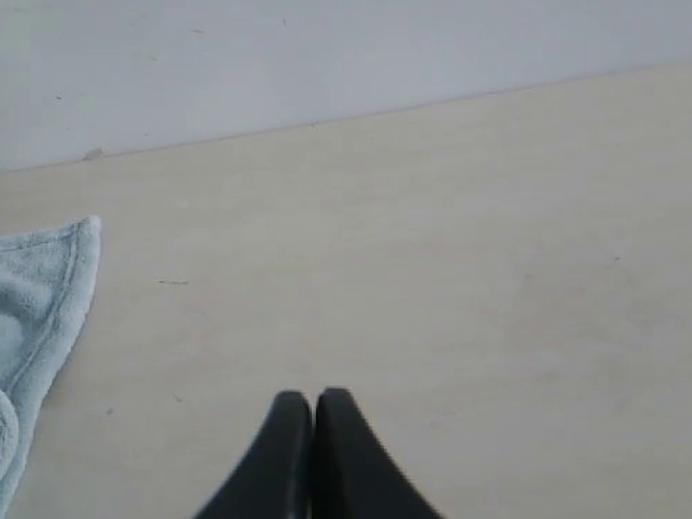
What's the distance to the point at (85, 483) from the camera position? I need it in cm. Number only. 34.0
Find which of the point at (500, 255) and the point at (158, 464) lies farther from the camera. point at (500, 255)
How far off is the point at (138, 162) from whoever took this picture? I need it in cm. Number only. 64.8
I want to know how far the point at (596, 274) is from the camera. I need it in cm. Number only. 42.2
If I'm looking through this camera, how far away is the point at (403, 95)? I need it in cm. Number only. 65.6
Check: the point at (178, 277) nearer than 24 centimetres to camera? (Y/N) N
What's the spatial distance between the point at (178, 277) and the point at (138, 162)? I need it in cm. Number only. 21.6
